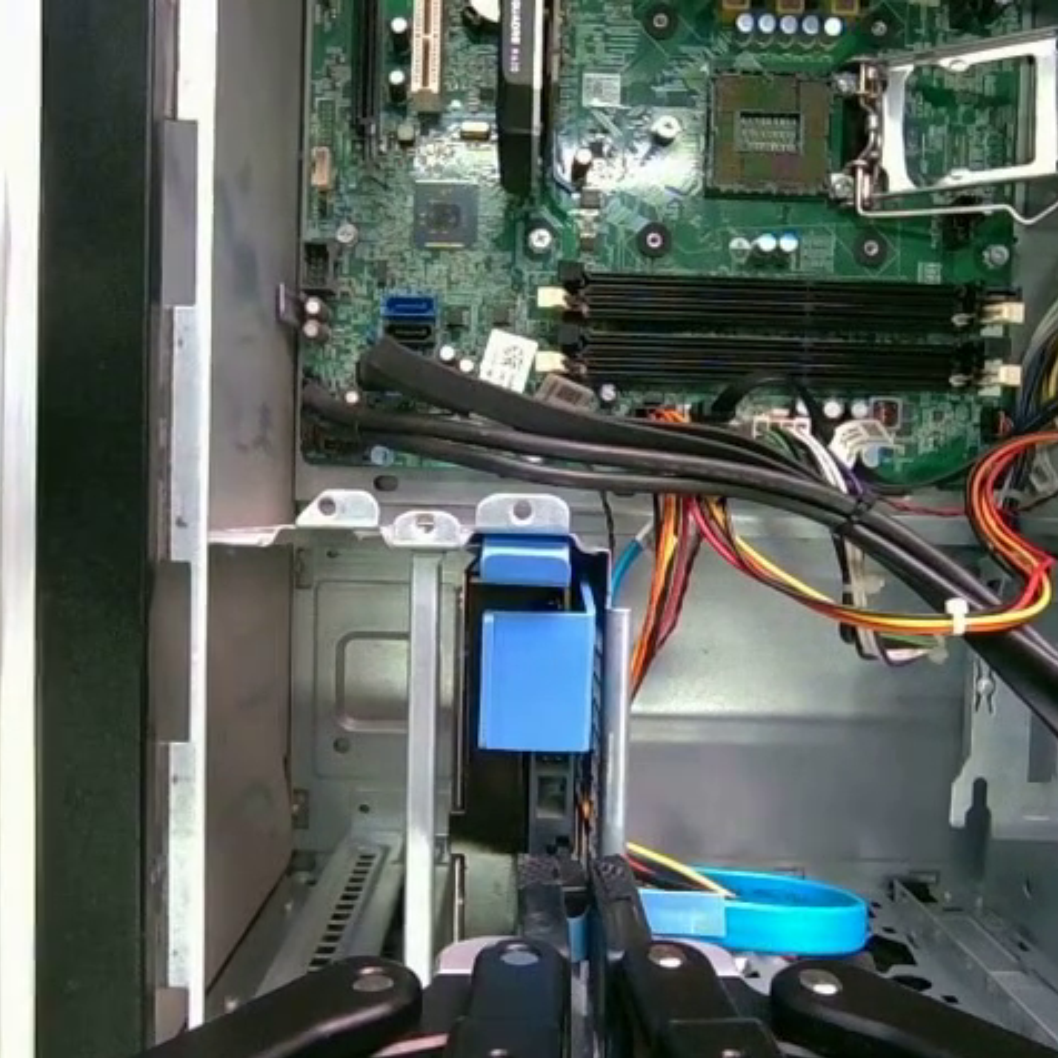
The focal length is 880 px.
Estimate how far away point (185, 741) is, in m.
0.156
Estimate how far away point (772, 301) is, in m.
0.296
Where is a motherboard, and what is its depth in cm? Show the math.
Location: (583, 201)
Opposite edges: (306, 234), (1013, 240)
Apparent size = sqrt((1013 - 306)^2 + (240 - 234)^2) = 707 px
Actual size ≈ 24.4 cm
Depth = focal length * actual size / apparent size = 880 * 24.4 / 707 = 30.4 cm
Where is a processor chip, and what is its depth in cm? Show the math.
Location: (767, 150)
Opposite edges: (770, 76), (770, 194)
Apparent size = 194 - 76 = 118 px
Actual size ≈ 4.1 cm
Depth = focal length * actual size / apparent size = 880 * 4.1 / 118 = 30.6 cm
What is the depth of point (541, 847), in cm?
16.8
